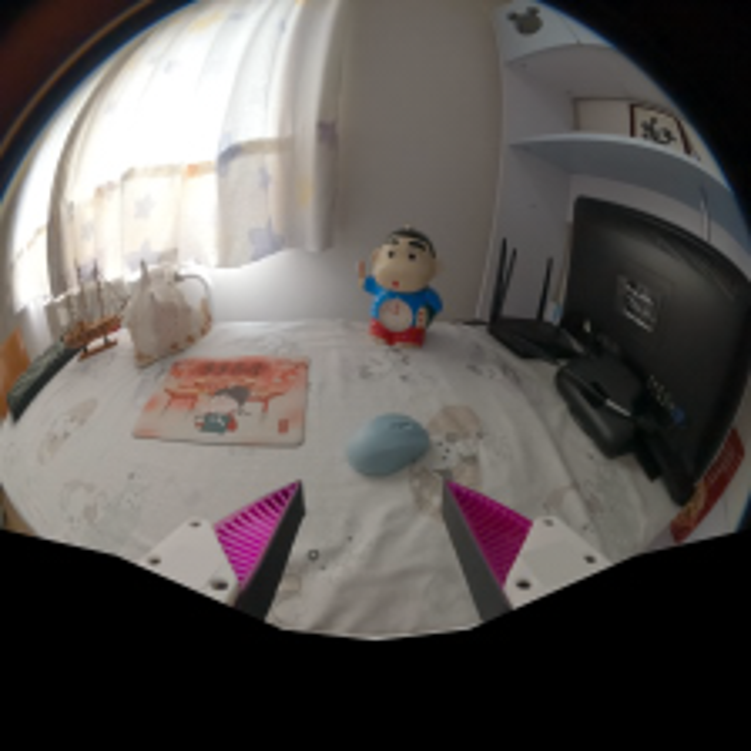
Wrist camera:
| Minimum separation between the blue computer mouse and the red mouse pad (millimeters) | 62 mm |
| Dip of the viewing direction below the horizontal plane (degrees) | 34 degrees |
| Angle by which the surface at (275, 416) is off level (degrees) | 1 degree |
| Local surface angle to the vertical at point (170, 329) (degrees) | 2 degrees |
